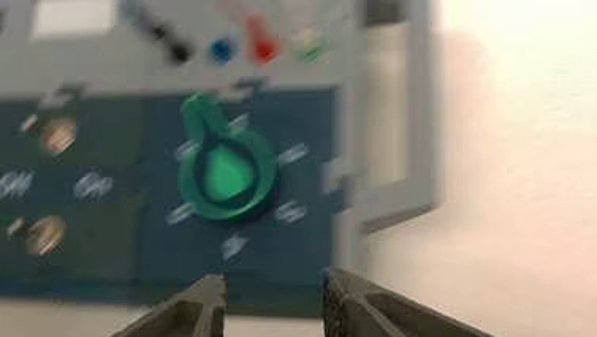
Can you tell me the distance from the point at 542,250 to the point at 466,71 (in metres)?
0.11

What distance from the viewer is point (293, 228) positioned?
12.38 inches

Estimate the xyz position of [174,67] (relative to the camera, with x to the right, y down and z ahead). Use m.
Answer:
(-0.064, -0.052, 0.345)

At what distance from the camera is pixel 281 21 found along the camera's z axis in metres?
0.34

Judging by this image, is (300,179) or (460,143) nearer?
(300,179)

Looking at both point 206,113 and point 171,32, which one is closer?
point 206,113

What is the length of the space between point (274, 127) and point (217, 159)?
0.04 metres

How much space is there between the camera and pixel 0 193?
34.0 cm

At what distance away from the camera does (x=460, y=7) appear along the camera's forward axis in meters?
0.42

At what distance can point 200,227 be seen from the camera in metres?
0.32

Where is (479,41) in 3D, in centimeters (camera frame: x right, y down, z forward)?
(10.7, -7.6, 41.8)

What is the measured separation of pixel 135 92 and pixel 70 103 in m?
0.04

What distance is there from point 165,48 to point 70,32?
0.06 m

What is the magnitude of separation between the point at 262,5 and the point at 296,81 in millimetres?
47

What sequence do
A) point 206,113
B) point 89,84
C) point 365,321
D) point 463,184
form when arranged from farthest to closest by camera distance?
point 463,184
point 89,84
point 206,113
point 365,321

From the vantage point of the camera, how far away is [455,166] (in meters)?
0.40

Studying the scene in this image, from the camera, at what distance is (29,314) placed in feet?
1.33

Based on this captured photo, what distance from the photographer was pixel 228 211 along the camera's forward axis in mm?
302

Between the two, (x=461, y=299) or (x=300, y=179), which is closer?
(x=300, y=179)

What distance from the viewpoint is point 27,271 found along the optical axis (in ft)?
1.08

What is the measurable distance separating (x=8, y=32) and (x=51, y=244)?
0.13 m

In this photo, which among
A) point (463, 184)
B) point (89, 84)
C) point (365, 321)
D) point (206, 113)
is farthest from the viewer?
point (463, 184)

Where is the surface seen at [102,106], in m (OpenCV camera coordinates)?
(-0.103, -0.032, 0.345)
